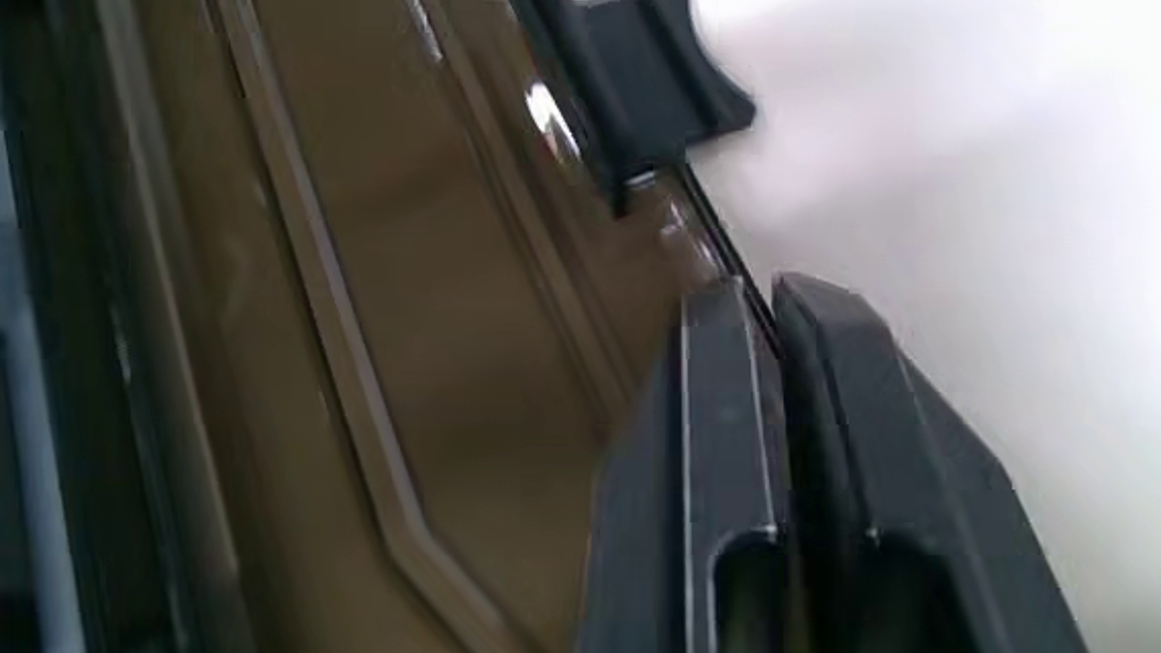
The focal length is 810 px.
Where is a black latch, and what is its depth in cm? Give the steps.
Location: (641, 96)
Opposite edges: (560, 84), (689, 10)
Size in pixels = √((689 − 560)² + (84 − 10)²) = 149 px
Physical size ≈ 2.2 cm
Distance from the camera = focal length × physical size / size in pixels = 810 × 2.2 / 149 = 12.0 cm
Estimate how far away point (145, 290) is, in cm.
12.1
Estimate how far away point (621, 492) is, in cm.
6.4
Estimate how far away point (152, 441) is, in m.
0.11
